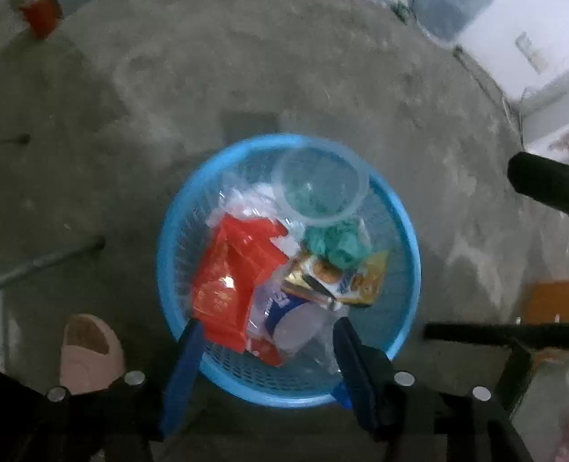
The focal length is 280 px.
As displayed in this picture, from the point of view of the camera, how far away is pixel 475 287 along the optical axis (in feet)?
1.871

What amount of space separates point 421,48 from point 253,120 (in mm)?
755

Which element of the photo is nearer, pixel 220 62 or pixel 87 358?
pixel 87 358

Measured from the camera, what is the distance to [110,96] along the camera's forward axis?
0.445 meters

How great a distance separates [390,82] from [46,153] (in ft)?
2.714

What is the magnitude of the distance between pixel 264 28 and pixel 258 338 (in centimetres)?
70.9

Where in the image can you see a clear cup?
(321, 186)

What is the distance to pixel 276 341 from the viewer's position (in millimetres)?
263

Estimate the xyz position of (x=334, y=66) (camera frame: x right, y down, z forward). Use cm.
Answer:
(12.8, -40.8, 59.5)

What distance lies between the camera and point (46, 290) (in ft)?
1.151

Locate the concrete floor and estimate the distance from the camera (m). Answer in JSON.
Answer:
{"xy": [355, 88], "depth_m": 0.591}

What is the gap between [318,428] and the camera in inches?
17.07

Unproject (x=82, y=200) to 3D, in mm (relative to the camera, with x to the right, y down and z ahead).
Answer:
(-350, -62, 395)

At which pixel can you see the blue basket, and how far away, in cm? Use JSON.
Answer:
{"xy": [411, 242], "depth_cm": 28.7}

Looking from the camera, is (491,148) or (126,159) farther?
(491,148)

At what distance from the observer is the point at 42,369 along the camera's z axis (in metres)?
0.314

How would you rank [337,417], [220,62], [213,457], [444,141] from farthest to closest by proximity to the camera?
[444,141], [220,62], [337,417], [213,457]

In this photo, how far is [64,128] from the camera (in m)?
0.407

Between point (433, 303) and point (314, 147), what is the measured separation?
1.477ft

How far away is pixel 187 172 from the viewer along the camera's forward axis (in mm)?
449
